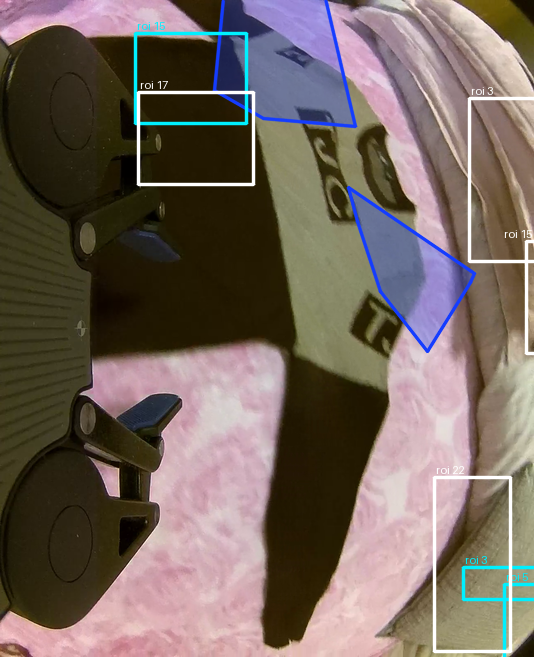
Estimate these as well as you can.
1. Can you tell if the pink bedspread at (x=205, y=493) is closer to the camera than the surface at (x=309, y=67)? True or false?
true
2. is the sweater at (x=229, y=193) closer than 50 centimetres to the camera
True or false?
true
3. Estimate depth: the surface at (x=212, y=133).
about 23.4 centimetres
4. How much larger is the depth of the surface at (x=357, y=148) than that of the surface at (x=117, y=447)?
about 24.2 centimetres
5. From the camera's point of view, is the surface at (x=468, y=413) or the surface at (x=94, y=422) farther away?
the surface at (x=468, y=413)
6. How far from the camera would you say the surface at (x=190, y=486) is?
about 21.9 centimetres
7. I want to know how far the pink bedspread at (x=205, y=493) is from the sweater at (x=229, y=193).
about 24.0 centimetres
